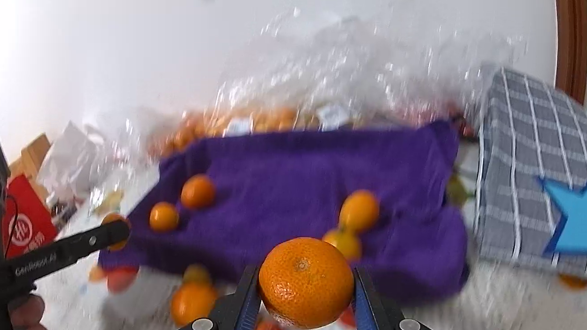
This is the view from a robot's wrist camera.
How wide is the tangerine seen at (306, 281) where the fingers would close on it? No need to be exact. 4 centimeters.
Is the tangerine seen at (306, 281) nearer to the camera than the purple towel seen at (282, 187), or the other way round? The tangerine.
